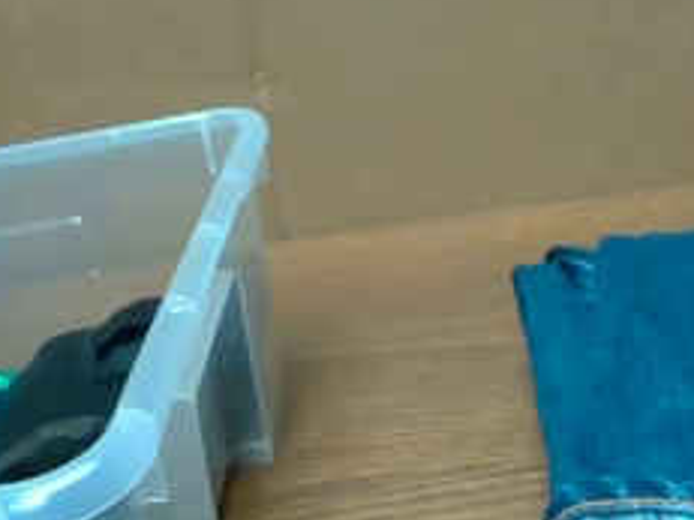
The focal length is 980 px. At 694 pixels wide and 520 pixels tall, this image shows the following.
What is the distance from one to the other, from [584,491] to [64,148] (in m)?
0.289

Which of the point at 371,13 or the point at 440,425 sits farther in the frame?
the point at 371,13

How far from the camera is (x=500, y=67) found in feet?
1.988

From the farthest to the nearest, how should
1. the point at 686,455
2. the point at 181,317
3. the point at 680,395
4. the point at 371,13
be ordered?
the point at 371,13, the point at 680,395, the point at 686,455, the point at 181,317

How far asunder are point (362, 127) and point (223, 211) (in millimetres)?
298

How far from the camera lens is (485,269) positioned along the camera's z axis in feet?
1.871

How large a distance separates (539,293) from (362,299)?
0.163 metres

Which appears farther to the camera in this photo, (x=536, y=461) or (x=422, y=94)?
(x=422, y=94)

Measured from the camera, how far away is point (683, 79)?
604mm

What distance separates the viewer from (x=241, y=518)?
402 millimetres

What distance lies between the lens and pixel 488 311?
52.6 centimetres

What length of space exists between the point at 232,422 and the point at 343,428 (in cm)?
5.9

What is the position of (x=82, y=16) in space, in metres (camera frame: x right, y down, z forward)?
(-0.166, -0.152, 0.603)

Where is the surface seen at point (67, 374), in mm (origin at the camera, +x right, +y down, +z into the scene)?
(-115, 47, 392)

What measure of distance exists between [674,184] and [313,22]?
9.82 inches

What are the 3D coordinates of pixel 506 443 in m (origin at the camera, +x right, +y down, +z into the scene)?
(0.067, 0.078, 0.420)

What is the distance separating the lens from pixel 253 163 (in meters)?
0.387

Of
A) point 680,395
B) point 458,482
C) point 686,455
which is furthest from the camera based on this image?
point 458,482

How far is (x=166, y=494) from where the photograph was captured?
241mm

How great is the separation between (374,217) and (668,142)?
19.0 cm

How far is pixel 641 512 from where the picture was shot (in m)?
0.270

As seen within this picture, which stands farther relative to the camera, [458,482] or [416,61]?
[416,61]

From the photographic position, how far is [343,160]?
635 millimetres
